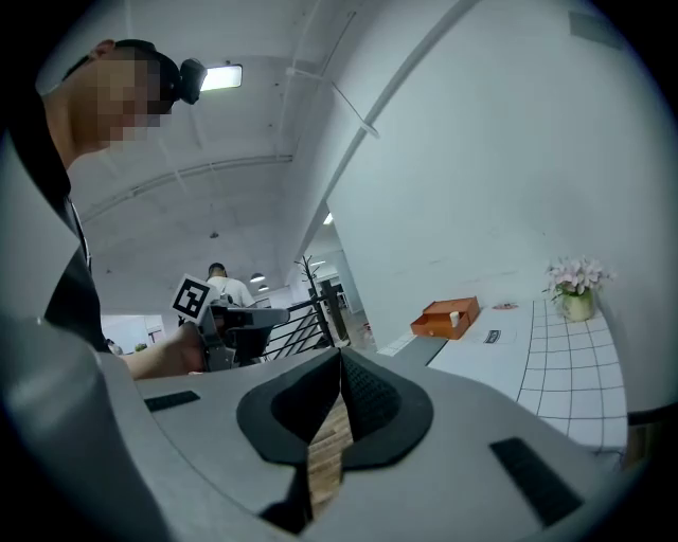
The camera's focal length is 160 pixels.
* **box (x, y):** 448,317
